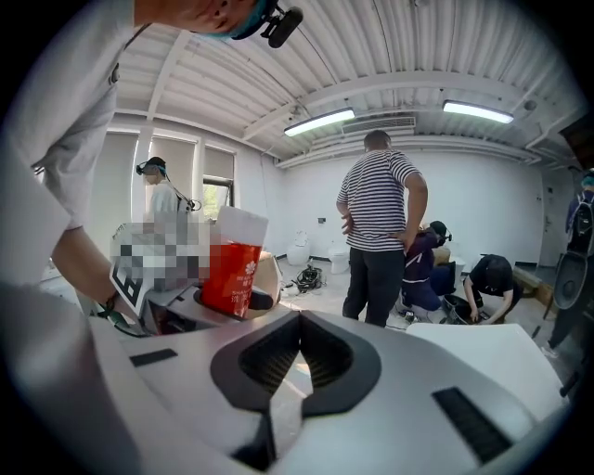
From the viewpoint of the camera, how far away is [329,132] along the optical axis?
8.379 ft

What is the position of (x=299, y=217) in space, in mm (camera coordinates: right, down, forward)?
(-7, -635, 3838)

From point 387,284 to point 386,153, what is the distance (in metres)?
0.74

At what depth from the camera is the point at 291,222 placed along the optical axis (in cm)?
398.0

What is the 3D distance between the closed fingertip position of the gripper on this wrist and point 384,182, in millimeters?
775

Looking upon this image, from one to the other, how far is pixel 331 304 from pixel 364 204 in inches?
57.01

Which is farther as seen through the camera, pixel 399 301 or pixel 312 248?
pixel 312 248

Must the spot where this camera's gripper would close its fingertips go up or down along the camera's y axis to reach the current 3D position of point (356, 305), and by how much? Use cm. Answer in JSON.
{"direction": "down", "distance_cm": 44.9}

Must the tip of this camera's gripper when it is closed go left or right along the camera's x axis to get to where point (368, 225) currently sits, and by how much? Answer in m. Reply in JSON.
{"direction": "right", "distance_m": 0.402}

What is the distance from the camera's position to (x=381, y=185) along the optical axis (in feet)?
2.11

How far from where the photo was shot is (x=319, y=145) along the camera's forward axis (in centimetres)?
283.7

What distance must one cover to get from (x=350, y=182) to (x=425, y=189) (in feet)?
1.50

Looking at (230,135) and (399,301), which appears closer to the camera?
(399,301)

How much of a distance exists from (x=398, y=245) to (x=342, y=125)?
8.456ft

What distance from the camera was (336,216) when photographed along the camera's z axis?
130.34 inches

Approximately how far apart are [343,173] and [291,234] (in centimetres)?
214.6

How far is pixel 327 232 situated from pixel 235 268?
136.35 inches

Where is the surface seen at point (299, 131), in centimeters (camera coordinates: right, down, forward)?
(-0.5, -192.7, 209.7)

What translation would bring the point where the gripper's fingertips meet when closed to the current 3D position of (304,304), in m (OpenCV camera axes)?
(0.076, 0.791, 1.630)

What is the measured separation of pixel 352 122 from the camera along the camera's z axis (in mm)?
1960

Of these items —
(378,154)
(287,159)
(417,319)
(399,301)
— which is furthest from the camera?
(287,159)

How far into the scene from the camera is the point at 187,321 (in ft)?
0.33

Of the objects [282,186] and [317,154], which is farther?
[282,186]

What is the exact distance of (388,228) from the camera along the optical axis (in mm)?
676

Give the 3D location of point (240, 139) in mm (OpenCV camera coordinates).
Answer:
(-1193, -2051, 2356)

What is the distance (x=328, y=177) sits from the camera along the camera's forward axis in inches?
128.88

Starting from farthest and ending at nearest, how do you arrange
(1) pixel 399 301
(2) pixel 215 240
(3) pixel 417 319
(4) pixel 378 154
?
(1) pixel 399 301
(3) pixel 417 319
(4) pixel 378 154
(2) pixel 215 240
